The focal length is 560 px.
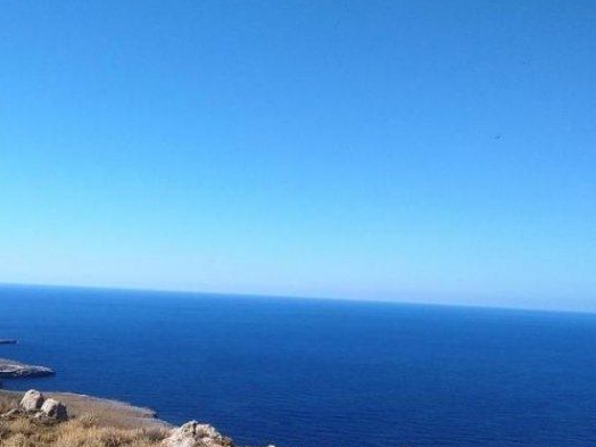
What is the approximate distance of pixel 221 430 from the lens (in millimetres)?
53472

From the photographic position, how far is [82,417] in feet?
65.9

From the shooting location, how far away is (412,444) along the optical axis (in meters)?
52.6

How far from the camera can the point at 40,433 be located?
15904mm

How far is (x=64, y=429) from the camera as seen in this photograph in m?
16.8

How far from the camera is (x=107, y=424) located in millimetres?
21830

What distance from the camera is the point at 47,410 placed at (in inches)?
866

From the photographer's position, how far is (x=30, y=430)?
16.0m
